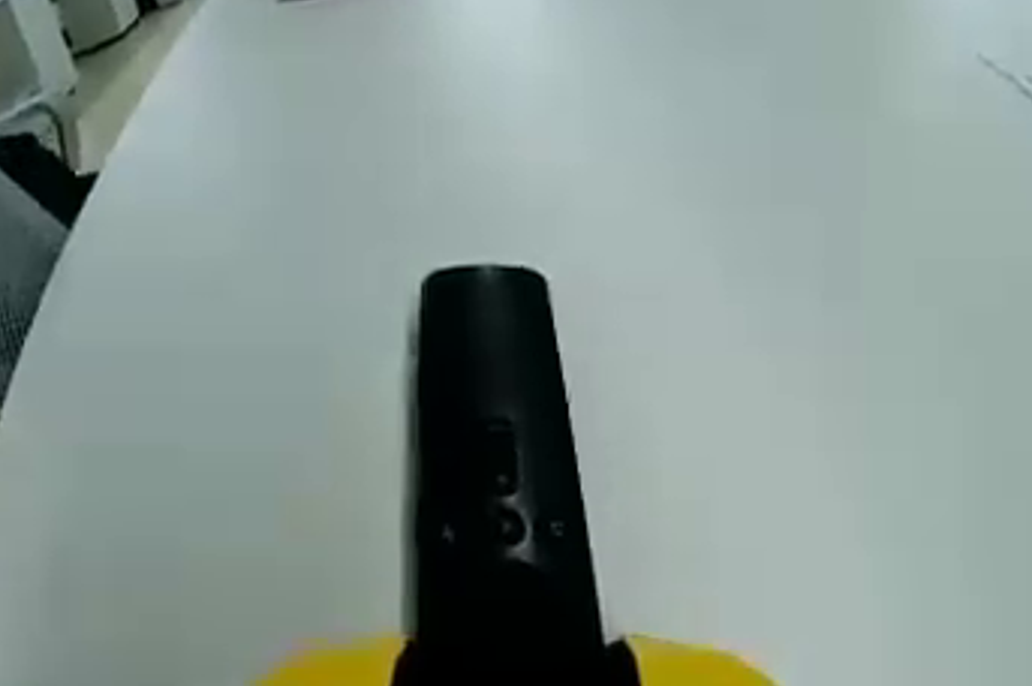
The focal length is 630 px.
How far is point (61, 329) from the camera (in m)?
0.217
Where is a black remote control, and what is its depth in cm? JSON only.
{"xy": [509, 657], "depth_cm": 10.8}
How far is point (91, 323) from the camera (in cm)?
21.7
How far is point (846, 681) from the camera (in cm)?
11.5
